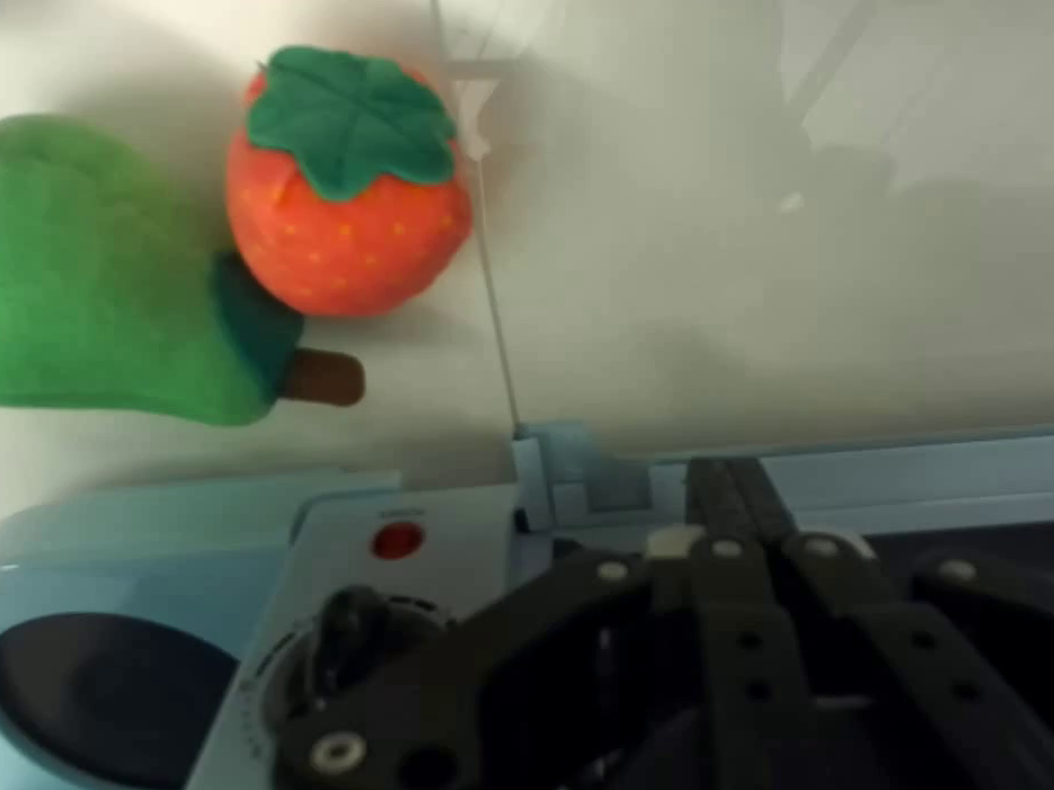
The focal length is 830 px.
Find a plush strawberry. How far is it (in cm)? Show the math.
Pixel: (351, 237)
Edges: (348, 53), (348, 317)
Span in the image = 317 − 53 = 264 px
Actual span ≈ 5.2 cm
Depth = focal length × actual span / span in the image = 830 × 5.2 / 264 = 16.3 cm
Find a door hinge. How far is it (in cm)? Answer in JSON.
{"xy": [548, 473], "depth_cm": 20.8}
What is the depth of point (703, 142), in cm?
19.5
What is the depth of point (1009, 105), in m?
0.189
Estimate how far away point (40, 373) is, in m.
0.164
